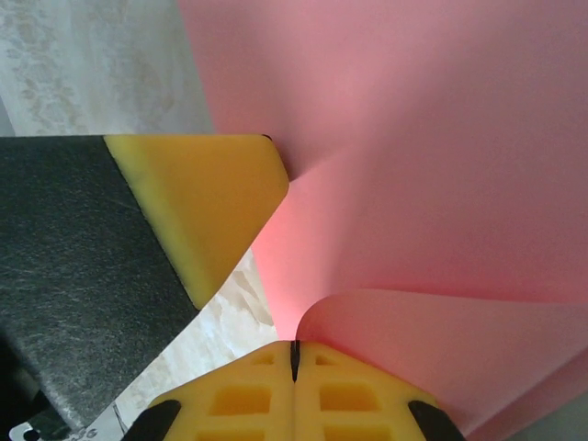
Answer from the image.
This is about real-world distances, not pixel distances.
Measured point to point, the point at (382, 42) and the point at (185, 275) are 6 cm apart.
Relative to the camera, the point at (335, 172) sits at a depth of 8 cm.
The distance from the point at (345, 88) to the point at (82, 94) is 19 cm.
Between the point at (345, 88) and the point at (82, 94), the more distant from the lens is the point at (82, 94).
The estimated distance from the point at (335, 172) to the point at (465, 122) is 3 cm.
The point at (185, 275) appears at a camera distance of 7 cm.
